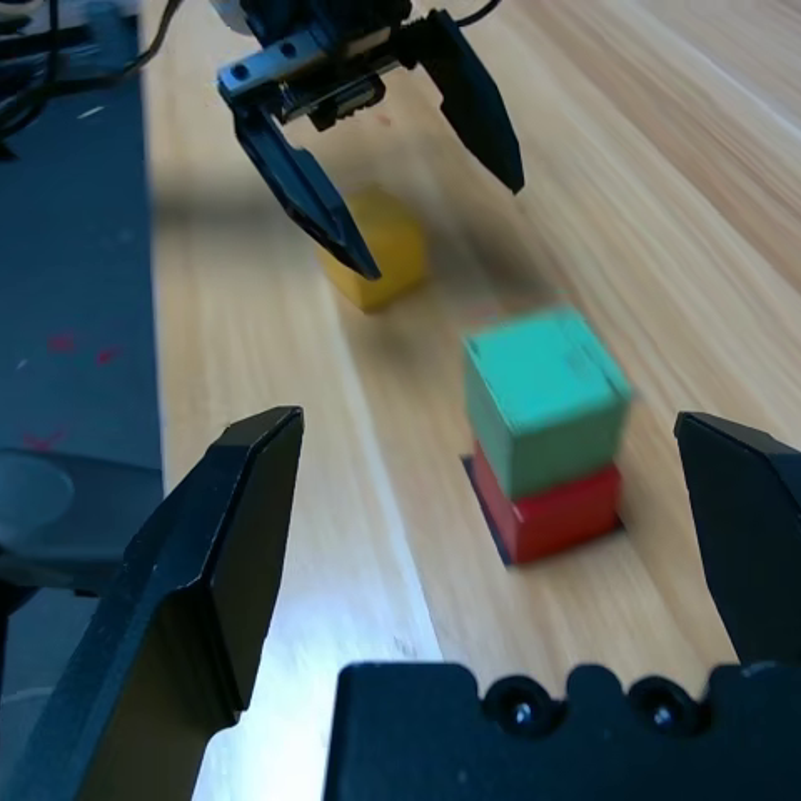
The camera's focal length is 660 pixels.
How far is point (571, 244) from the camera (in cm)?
35.1
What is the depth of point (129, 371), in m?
1.298
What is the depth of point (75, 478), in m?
0.441
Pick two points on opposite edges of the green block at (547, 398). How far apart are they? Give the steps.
True span ≈ 5.5 cm
Edge pixels: (519, 318), (575, 477)
Span in the image = √((575 - 519)² + (477 - 318)²) = 169 px
